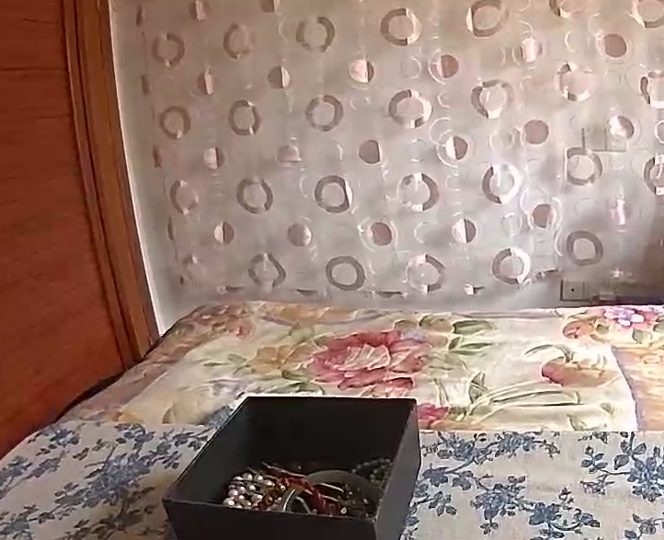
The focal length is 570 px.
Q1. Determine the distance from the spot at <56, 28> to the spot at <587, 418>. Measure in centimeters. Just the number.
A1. 149.3

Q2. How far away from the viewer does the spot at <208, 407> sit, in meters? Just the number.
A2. 1.118

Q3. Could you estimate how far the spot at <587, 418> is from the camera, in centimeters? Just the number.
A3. 90.6

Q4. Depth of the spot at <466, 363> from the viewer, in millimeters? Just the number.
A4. 1208

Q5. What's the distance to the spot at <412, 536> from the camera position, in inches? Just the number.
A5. 12.5

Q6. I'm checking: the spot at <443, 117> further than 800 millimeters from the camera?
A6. yes

